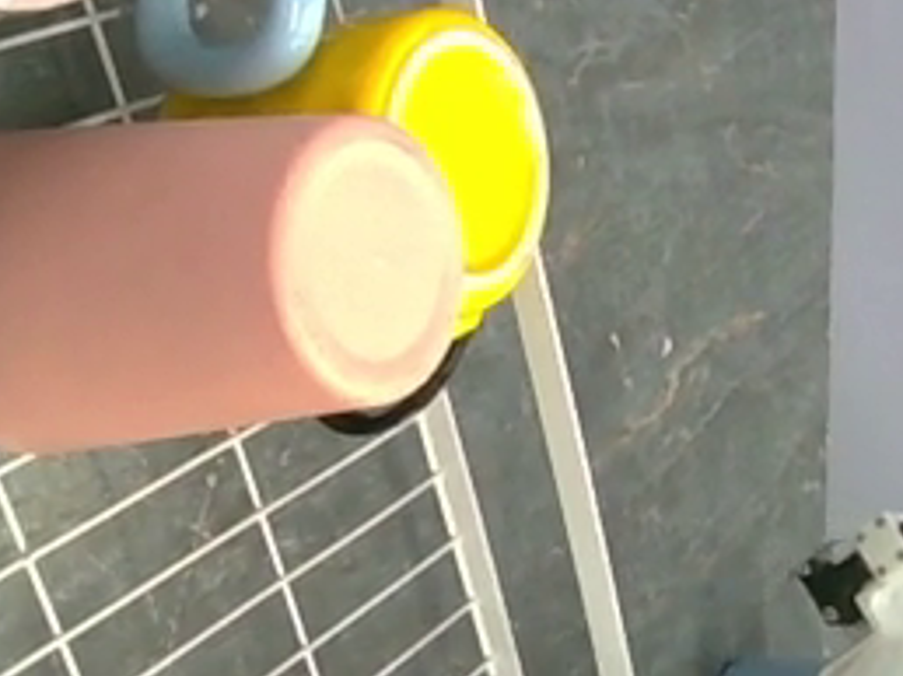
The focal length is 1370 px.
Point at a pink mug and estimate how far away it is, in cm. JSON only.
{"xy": [127, 285], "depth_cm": 29.3}
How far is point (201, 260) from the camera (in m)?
0.28
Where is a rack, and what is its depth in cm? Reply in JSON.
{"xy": [243, 635], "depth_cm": 50.5}
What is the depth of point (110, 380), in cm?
31.2
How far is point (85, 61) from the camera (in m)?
0.43
